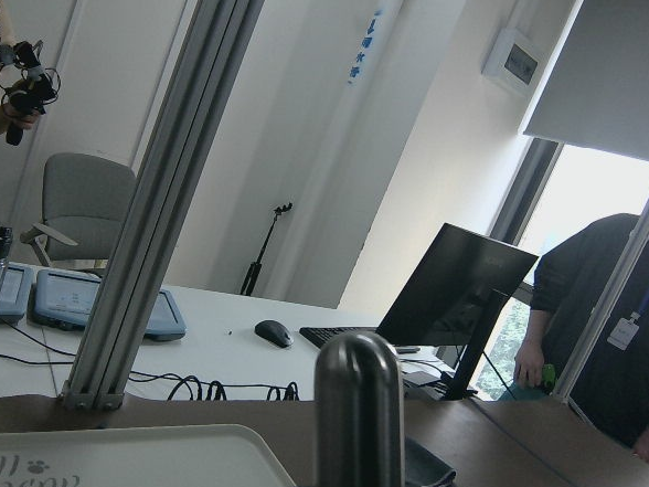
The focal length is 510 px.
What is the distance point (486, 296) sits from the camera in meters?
1.361

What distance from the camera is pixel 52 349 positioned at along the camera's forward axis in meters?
0.914

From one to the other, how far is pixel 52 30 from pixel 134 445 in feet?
6.858

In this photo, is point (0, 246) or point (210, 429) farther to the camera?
point (0, 246)

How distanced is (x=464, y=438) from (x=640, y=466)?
522 millimetres

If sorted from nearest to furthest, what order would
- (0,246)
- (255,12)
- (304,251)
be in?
(255,12)
(0,246)
(304,251)

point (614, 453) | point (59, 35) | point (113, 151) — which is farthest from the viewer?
point (113, 151)

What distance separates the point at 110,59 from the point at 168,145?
6.616ft

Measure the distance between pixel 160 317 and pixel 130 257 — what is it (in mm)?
598

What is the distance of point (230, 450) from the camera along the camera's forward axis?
653 mm

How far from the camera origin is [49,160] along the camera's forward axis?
1.947 meters

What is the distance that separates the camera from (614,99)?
2516mm

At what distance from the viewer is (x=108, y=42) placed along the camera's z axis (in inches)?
88.46

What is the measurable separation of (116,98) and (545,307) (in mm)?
2011

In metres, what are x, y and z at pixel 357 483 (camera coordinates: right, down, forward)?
(0.007, 0.054, 0.116)

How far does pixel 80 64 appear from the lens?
222.0 centimetres

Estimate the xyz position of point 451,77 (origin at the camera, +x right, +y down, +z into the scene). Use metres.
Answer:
(0.612, -0.795, 2.466)

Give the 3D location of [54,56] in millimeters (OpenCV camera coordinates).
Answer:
(-1137, -787, 2149)

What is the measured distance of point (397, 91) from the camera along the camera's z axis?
2.530 m

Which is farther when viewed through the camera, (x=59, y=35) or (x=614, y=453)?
(x=59, y=35)

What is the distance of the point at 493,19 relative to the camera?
247.0 cm

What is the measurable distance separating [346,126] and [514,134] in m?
1.005

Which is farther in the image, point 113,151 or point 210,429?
point 113,151
